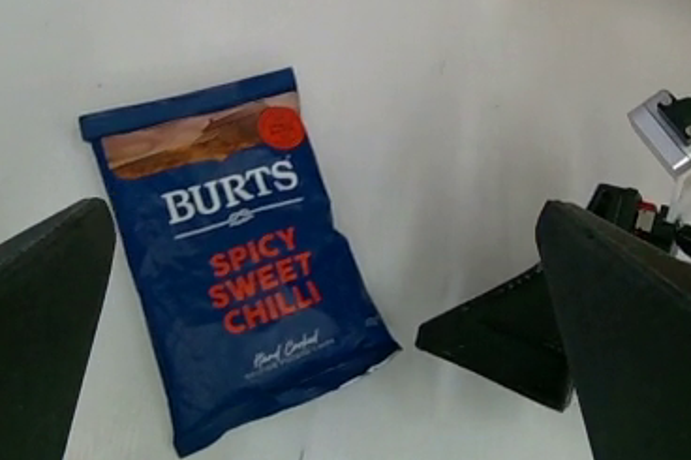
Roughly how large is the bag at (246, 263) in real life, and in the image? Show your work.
Real size ≈ 19.1 cm
Endpoints: (196, 92), (289, 406)
Apparent size = sqrt((289 - 196)^2 + (406 - 92)^2) = 327 px
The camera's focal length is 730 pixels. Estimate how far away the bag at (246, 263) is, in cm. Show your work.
Depth = focal length * real size / apparent size = 730 * 19.1 / 327 = 42.6 cm
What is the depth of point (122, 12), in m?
0.498
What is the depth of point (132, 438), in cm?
38.9
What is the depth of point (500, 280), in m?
0.469
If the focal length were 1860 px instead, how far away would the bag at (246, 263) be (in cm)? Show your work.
Depth = focal length * real size / apparent size = 1860 * 19.1 / 327 = 108.6 cm
